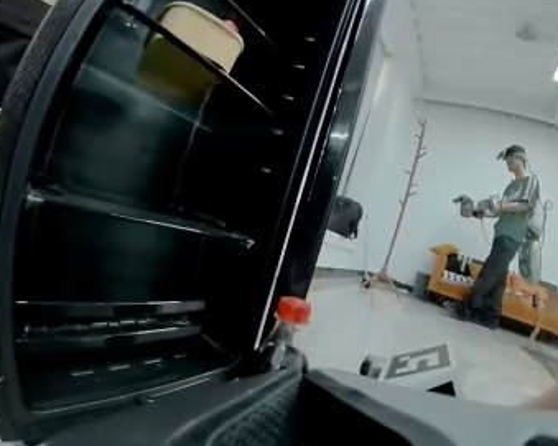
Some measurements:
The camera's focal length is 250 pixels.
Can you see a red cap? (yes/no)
yes

